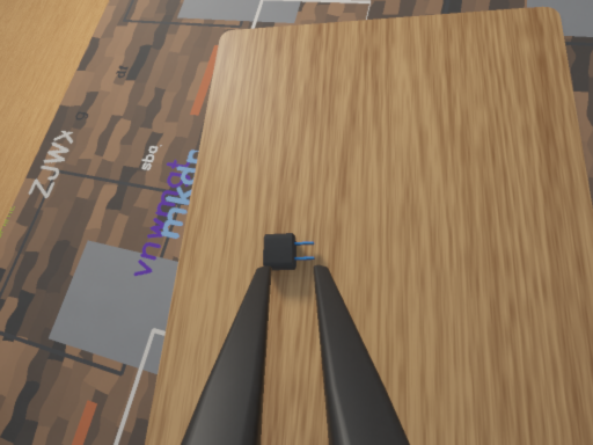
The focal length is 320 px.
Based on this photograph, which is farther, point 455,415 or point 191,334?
point 191,334

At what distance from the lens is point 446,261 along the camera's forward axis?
0.838ft

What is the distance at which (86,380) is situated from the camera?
0.278m

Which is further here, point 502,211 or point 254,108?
point 254,108

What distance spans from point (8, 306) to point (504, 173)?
0.470 meters

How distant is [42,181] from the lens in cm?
34.7

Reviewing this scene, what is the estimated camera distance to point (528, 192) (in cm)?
25.9

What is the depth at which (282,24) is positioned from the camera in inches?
13.85

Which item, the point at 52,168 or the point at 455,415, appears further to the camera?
the point at 52,168

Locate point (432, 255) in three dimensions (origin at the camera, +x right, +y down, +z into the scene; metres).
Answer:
(0.110, 0.027, 0.258)

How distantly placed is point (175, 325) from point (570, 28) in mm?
445

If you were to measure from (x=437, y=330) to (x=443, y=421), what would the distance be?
0.199ft

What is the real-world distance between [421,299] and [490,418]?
89mm

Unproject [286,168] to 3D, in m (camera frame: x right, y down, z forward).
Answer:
(-0.009, -0.051, 0.302)

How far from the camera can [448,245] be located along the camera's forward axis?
0.259 metres

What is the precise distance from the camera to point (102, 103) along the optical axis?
36.3 cm

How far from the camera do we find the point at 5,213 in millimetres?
1119

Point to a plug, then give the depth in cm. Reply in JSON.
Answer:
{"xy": [282, 250], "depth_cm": 26.1}
